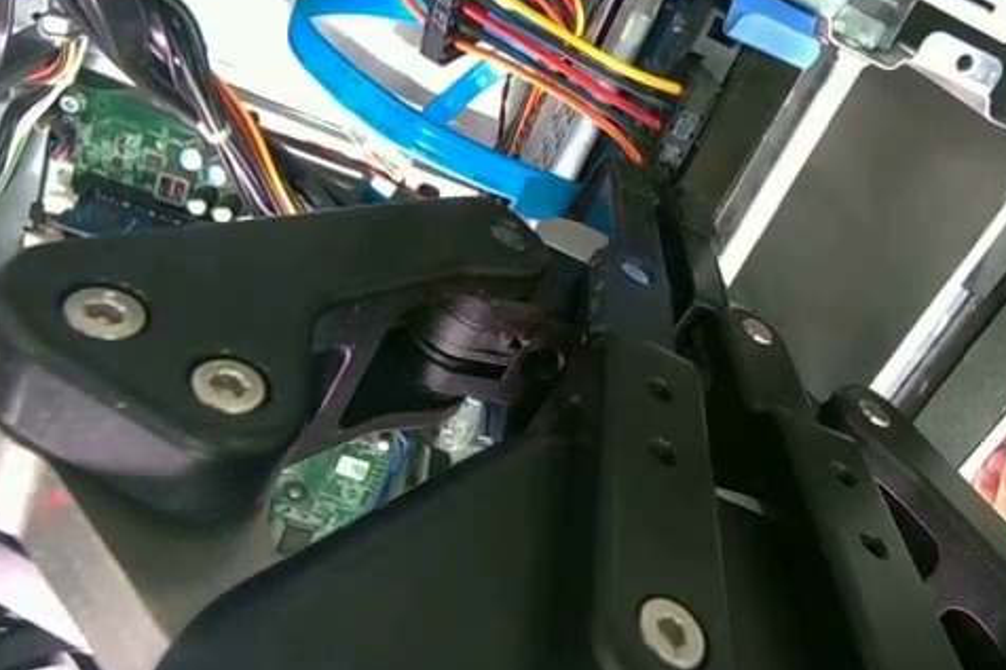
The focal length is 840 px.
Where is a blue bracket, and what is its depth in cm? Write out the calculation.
Location: (772, 7)
Edge pixels: (730, 5), (820, 42)
Size in pixels = √((820 - 730)² + (42 - 5)²) = 97 px
True size ≈ 1.7 cm
Distance = focal length · true size / size in pixels = 840 · 1.7 / 97 = 14.7 cm
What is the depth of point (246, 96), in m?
0.308
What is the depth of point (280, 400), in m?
0.071
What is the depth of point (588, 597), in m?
0.063
